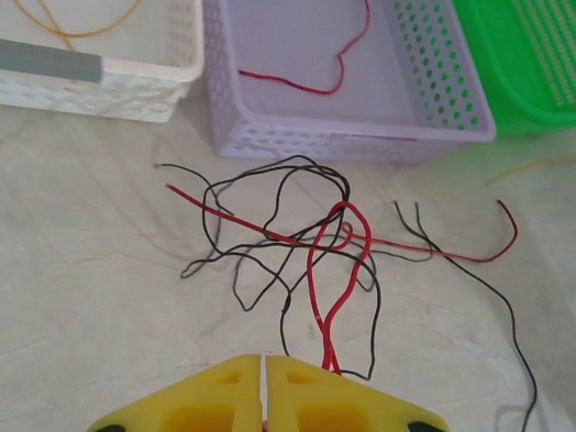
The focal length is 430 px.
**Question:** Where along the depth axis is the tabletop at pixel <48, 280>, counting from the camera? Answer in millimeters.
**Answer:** approximately 278 mm

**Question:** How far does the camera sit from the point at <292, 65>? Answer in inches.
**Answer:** approximately 16.9 in

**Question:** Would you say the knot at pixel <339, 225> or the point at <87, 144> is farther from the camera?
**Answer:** the knot at pixel <339, 225>

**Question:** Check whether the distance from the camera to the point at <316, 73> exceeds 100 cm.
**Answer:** no

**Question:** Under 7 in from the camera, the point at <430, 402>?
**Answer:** no

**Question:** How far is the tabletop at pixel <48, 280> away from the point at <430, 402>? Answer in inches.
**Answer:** approximately 12.7 in

